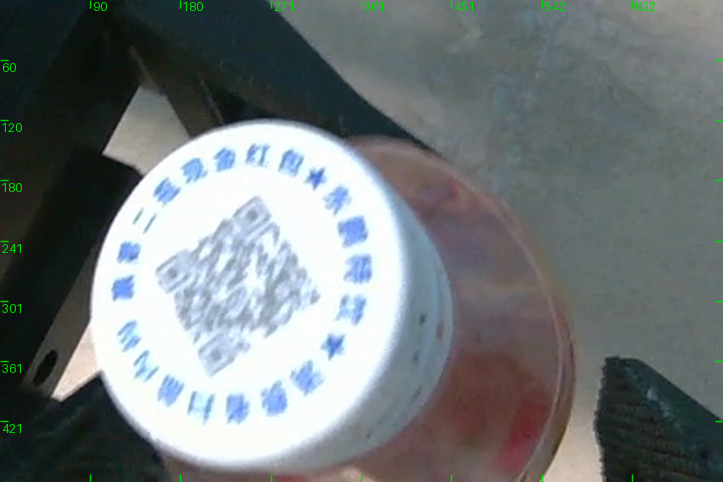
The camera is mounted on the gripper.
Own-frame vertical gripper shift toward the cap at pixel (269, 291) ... Up.
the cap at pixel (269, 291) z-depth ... 6.4 cm.
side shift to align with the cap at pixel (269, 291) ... Left by 0.9 cm.
